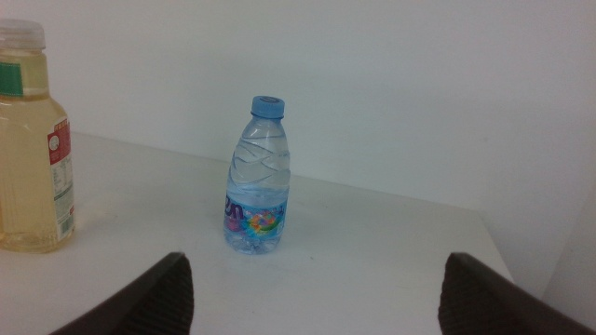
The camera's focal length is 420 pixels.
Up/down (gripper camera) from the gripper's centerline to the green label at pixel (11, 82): Up.
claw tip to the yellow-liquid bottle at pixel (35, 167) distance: 34.6 cm.
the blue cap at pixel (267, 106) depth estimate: 40.7 cm.
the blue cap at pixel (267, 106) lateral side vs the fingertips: Left.
